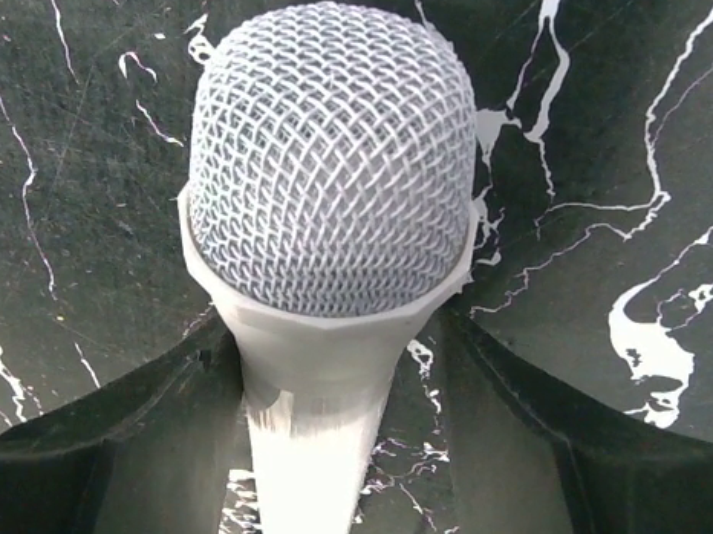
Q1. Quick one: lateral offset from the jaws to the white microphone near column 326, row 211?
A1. 0.1 cm to the left

